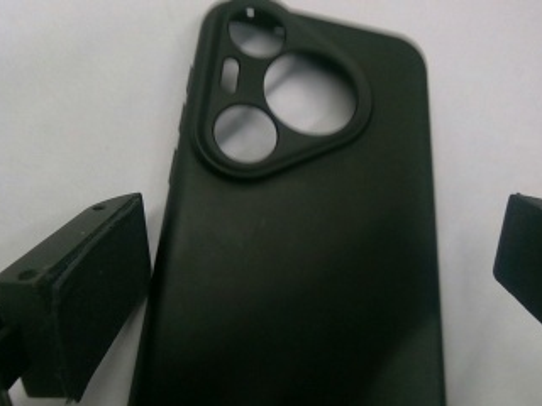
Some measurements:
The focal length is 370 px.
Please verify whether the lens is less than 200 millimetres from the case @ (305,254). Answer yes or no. Yes
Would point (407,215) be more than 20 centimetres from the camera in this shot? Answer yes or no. No
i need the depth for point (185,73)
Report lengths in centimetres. About 12.1 centimetres.
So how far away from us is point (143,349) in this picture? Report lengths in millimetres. Depth: 91 millimetres.
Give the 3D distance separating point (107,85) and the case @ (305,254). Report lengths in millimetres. About 80 millimetres apart.
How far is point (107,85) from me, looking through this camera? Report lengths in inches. That's 4.5 inches.
